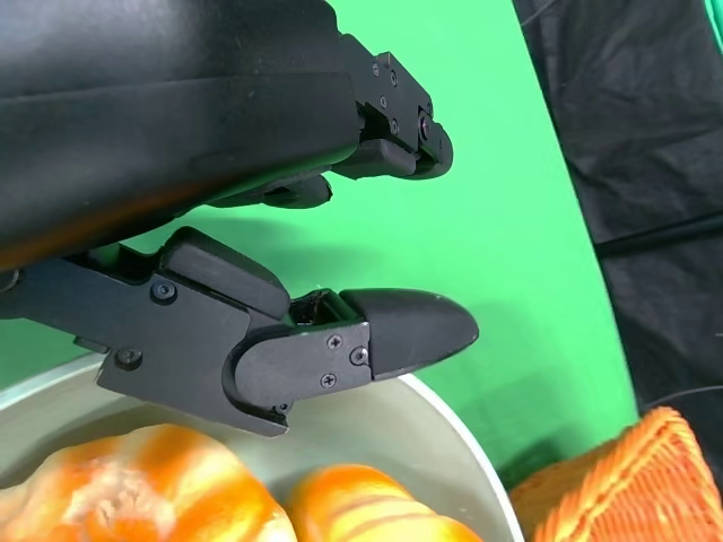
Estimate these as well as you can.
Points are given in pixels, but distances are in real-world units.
The distance of point [480, 405] from point [684, 194] is about 59.2 cm.
In this image, the depth of point [480, 405] is roughly 28.9 cm.
The vector from point [574, 346] to point [613, 234] has a length of 46.7 cm.
Measured from the camera, point [688, 201] sits behind point [591, 373] by 28.7 cm.
The segment joining point [688, 201] and point [462, 217] has a length of 54.1 cm.
